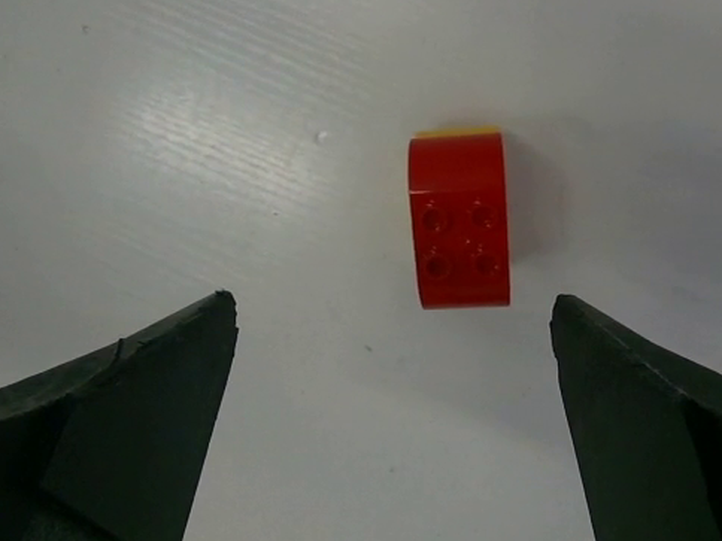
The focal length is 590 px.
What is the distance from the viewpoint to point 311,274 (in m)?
0.266

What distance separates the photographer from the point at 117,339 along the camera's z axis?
29.6 centimetres

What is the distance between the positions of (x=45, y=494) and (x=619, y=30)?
222 mm

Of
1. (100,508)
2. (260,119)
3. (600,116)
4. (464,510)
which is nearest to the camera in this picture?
(100,508)

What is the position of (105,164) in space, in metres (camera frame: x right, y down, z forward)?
(-0.112, -0.047, 0.264)

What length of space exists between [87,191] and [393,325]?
150 mm

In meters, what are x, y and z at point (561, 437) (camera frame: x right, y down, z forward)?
(0.094, 0.079, 0.273)

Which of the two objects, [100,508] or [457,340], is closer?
[100,508]

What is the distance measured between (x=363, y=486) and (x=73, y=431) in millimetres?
236

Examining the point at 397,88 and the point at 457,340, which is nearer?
the point at 397,88

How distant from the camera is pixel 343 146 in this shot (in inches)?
9.54

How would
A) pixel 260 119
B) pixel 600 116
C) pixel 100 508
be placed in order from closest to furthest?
pixel 100 508
pixel 600 116
pixel 260 119

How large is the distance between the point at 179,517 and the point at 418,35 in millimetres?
181

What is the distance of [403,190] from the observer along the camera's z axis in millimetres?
245

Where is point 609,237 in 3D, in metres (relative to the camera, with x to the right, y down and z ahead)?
(0.103, -0.014, 0.236)

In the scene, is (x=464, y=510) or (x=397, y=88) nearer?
(x=397, y=88)

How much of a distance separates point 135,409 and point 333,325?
0.560 feet

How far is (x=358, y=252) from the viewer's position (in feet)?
0.847

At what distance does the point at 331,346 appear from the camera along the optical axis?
27.7 centimetres

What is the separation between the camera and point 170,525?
12.0 centimetres

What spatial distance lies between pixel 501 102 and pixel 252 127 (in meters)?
0.103

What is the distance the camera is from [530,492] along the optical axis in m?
0.287

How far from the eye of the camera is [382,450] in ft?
0.960
